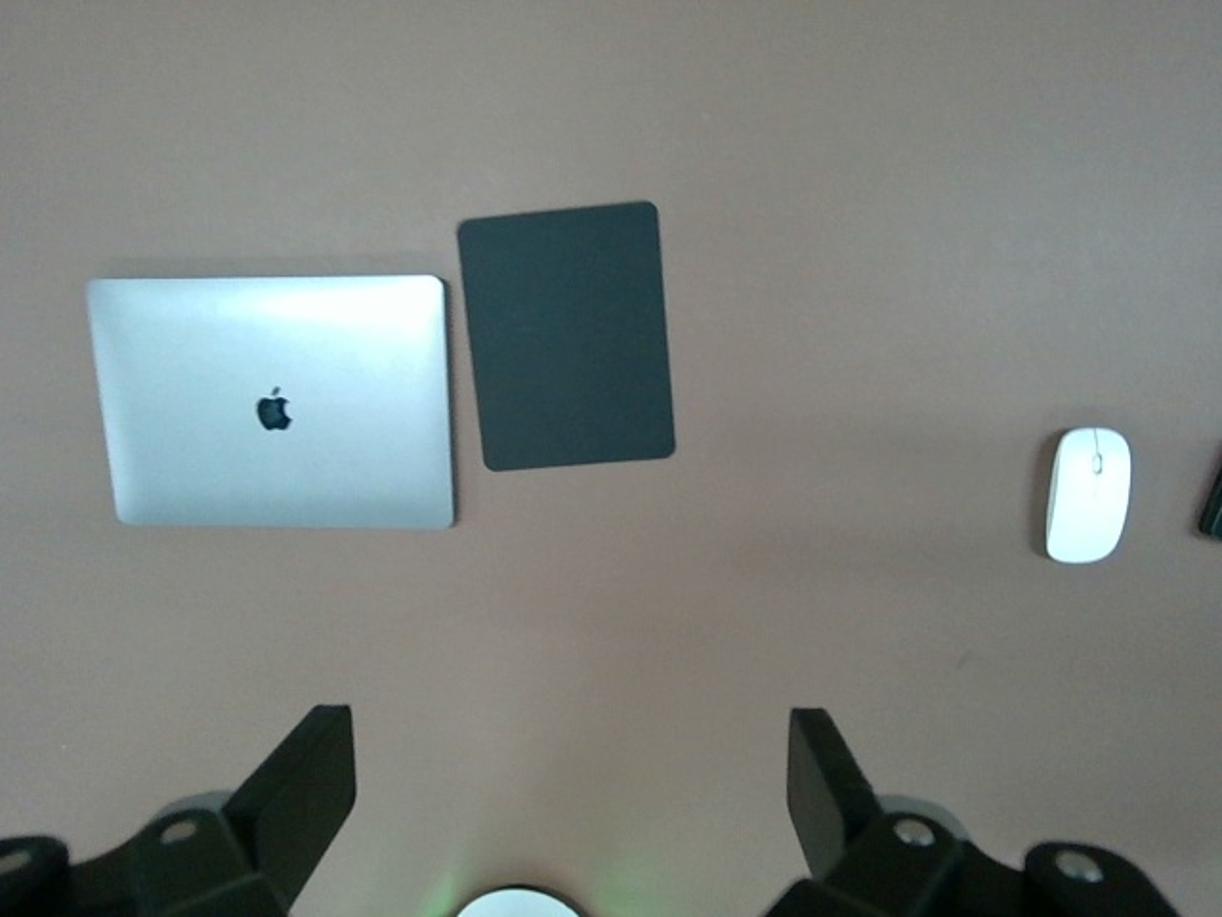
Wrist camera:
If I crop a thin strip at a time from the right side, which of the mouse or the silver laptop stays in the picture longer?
the silver laptop

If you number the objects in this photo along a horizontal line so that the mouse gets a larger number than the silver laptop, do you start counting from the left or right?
left

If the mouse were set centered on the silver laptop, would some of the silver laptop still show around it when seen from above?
yes

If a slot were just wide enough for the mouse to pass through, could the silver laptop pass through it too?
no

